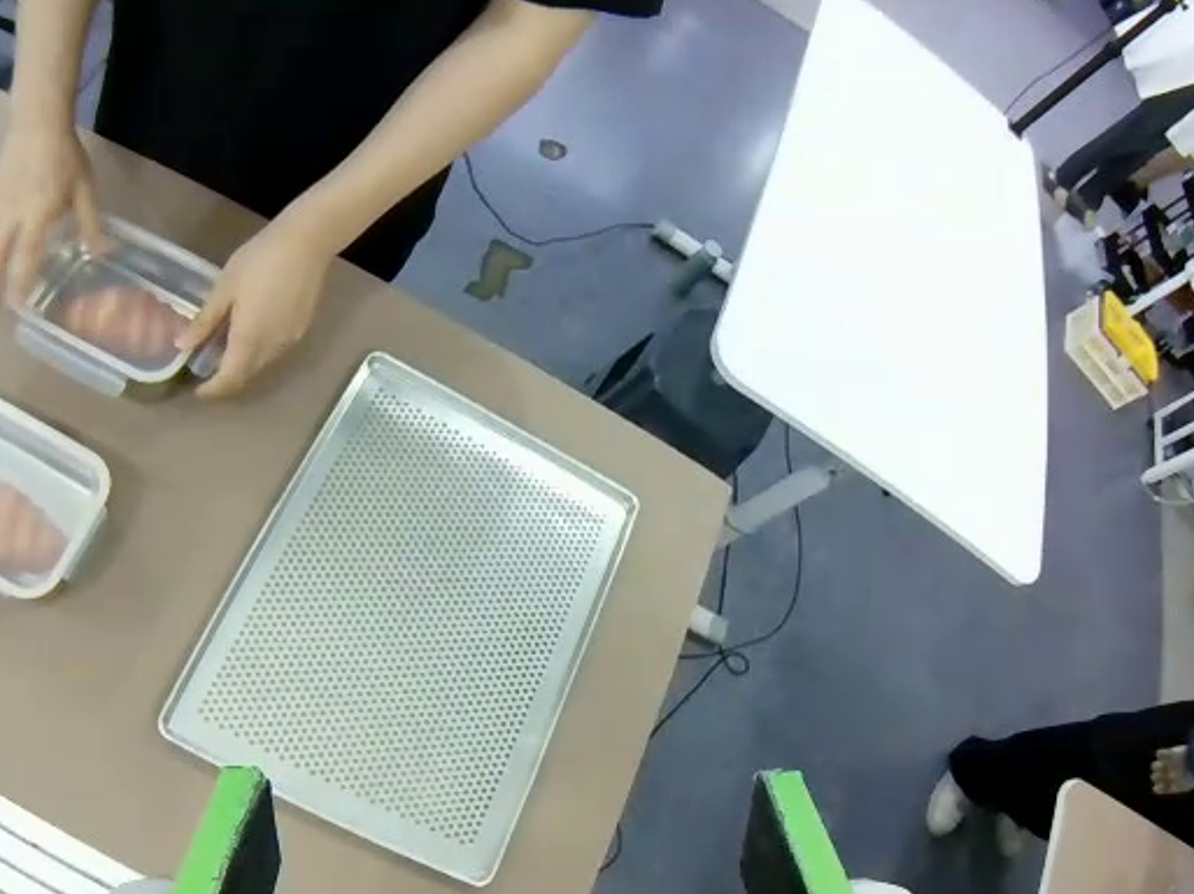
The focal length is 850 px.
Operator: width check, the perforated metal tray at column 387, row 655 vs 13 cm: is it wider
Robot: Yes
